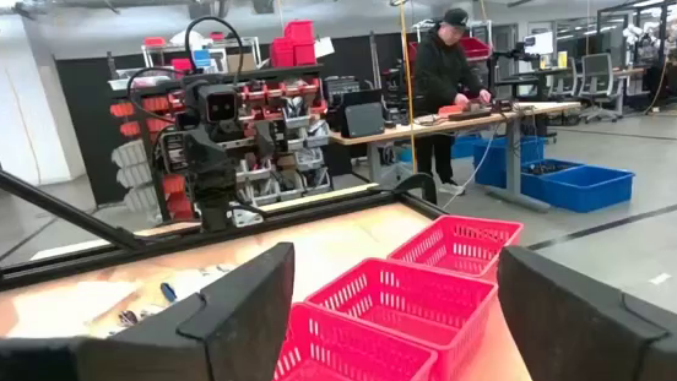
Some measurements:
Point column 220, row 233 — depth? Approximately 72.7 centimeters.
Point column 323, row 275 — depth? Approximately 55.2 centimeters.
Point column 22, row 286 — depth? Approximately 65.0 centimeters.
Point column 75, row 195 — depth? Approximately 411.1 centimeters.
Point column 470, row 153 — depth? Approximately 376.2 centimeters.
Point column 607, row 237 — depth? Approximately 225.8 centimeters.
